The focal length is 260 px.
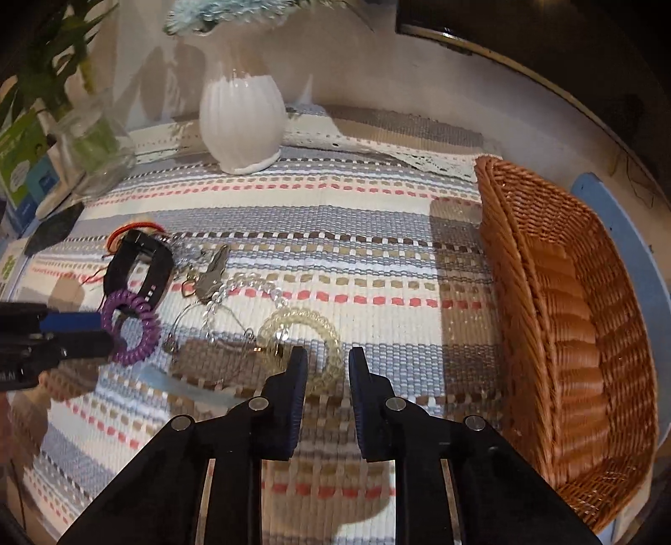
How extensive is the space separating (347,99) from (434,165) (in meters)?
0.154

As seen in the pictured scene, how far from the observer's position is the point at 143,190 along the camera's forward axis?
25.5 cm

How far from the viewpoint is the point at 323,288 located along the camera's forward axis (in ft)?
0.586

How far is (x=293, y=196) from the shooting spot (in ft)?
0.770

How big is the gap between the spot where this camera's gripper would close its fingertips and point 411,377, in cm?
5.4

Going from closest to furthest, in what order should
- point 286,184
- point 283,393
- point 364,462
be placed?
point 283,393 < point 364,462 < point 286,184

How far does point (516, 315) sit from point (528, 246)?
13.3cm

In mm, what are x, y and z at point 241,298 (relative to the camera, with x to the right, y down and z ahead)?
(-62, 8, 173)

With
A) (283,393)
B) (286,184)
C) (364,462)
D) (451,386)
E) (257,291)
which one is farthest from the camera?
(286,184)

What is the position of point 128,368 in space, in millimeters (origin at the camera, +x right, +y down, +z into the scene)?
(-147, 59, 138)

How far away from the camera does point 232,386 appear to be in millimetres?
140

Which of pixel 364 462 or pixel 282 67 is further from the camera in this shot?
pixel 282 67

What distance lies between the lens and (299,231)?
0.210 meters

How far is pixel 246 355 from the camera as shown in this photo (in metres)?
0.151

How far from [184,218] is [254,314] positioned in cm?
13.9

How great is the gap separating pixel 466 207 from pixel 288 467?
27.3 centimetres

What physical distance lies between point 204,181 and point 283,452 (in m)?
0.286

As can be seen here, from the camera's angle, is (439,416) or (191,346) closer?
(439,416)

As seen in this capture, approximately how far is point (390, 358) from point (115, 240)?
9.31 inches

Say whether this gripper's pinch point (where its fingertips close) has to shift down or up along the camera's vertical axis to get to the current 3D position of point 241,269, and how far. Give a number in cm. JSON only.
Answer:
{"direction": "up", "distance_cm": 4.9}

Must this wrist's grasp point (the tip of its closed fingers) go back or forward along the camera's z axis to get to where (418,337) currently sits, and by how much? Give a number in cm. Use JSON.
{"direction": "forward", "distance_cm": 3.0}

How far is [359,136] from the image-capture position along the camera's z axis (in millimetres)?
286

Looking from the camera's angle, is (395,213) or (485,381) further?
(395,213)

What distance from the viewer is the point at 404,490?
4.3cm

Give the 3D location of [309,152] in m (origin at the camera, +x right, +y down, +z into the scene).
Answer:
(-0.025, -0.161, 0.282)

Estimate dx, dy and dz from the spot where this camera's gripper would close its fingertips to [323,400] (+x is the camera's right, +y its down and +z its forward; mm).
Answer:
(-5, 29, 8)

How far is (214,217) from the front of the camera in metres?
0.220
